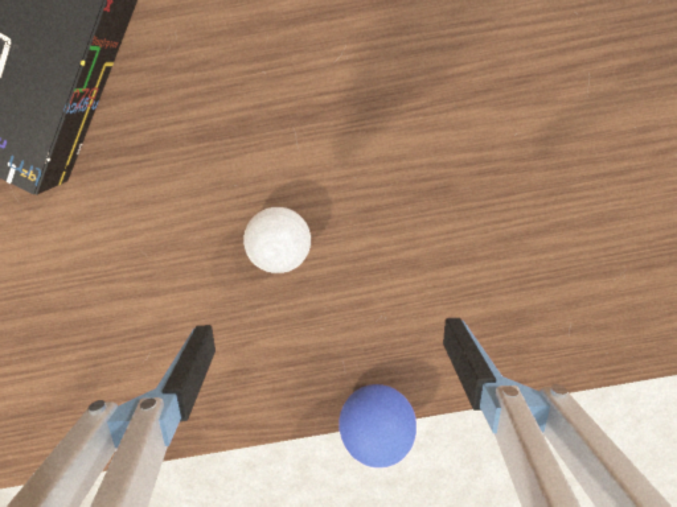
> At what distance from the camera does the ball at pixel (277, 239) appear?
Roughly 22.7 centimeters from the viewpoint.
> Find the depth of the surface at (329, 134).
It's 24.2 centimeters away.
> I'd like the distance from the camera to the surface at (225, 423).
That's 33.0 centimeters.
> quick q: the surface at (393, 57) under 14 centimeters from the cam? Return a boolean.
false
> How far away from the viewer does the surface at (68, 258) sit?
I'd say 26.5 centimeters.
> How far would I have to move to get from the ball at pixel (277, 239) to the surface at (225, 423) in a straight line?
About 18.7 centimeters, straight-line.
